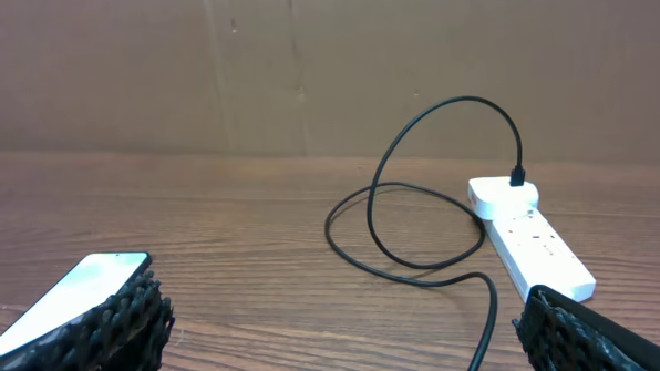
Am I, at my fingertips, closer than 30 inches to the phone?
=> yes
